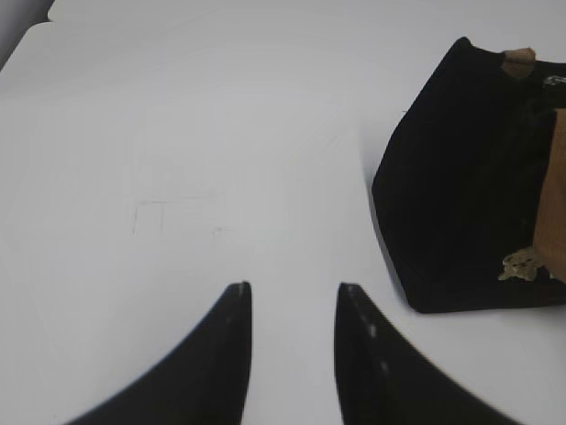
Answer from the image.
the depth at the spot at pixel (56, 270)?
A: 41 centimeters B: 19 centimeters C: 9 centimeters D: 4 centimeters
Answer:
A
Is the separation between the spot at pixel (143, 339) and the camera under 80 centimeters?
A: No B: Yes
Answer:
B
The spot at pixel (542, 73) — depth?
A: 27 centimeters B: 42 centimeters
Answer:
A
